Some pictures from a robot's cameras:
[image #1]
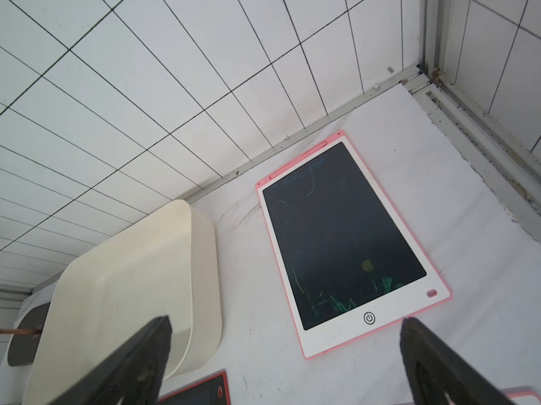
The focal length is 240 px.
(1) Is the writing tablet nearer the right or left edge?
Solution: right
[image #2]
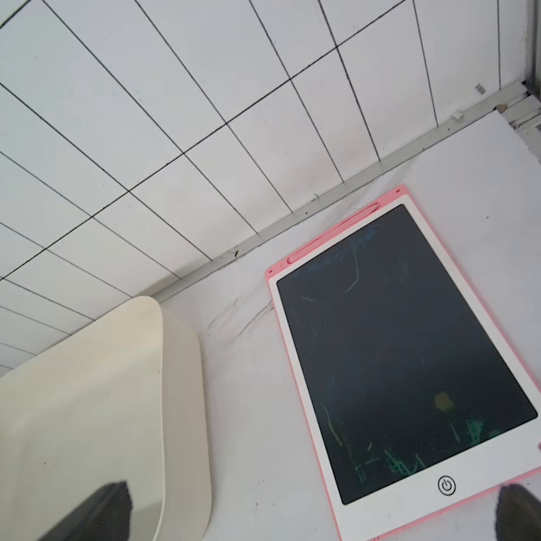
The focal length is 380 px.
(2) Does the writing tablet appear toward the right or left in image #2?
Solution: right
